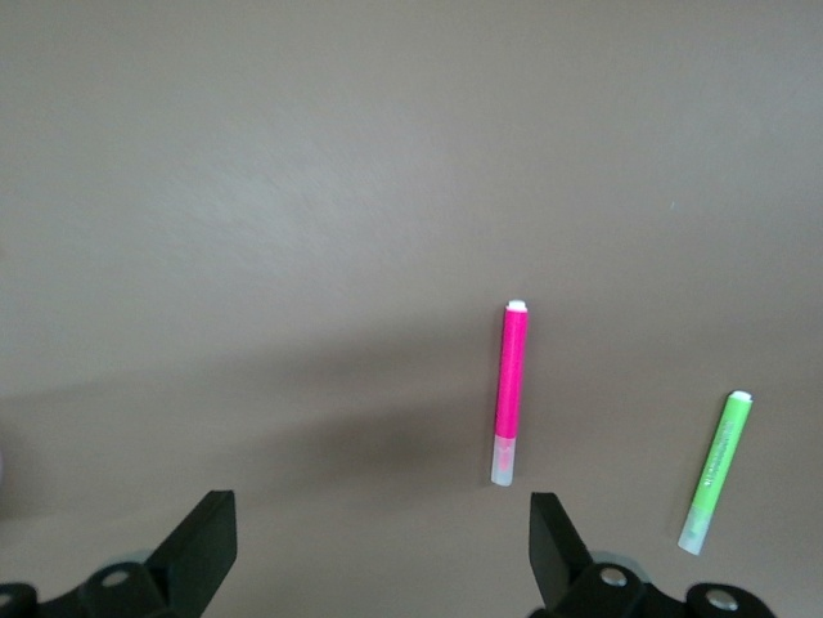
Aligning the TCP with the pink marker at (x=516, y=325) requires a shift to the right.
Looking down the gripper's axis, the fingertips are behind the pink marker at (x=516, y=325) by 18.4 centimetres.
